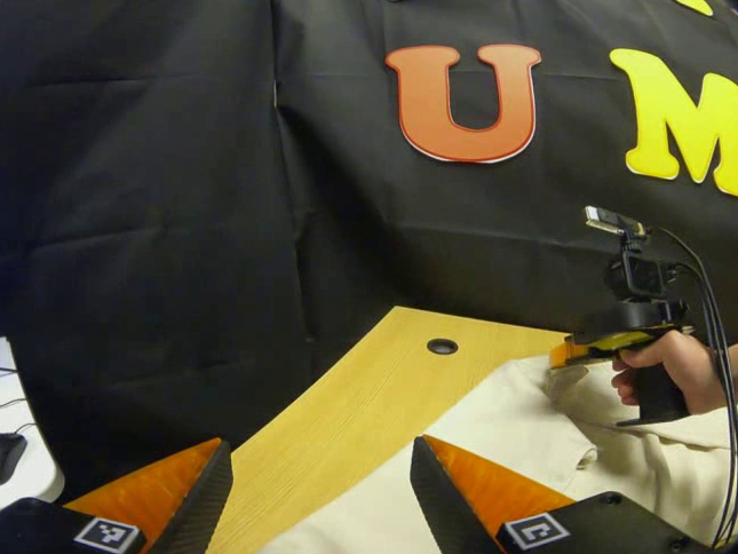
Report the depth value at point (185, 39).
Depth: 53.2 cm.
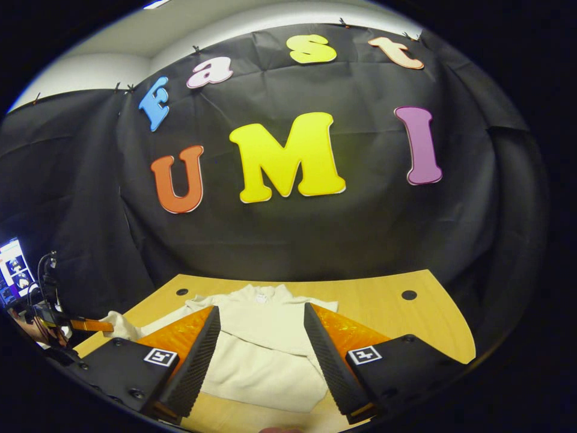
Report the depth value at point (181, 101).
Depth: 62.2 cm.
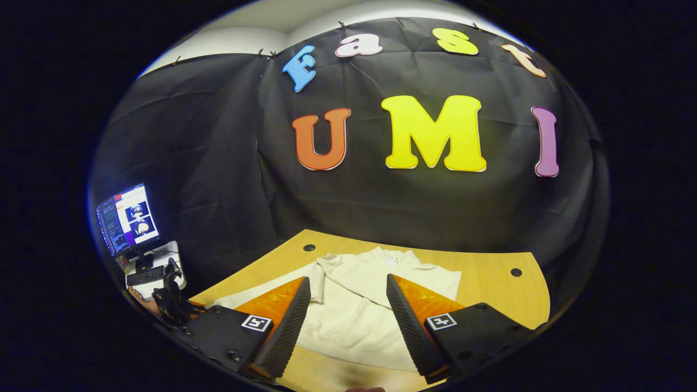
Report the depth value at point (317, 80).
Depth: 62.9 cm.
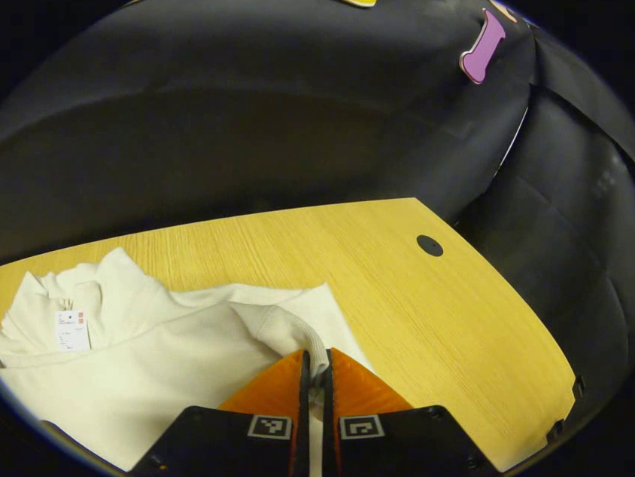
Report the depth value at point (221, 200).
Depth: 30.9 cm.
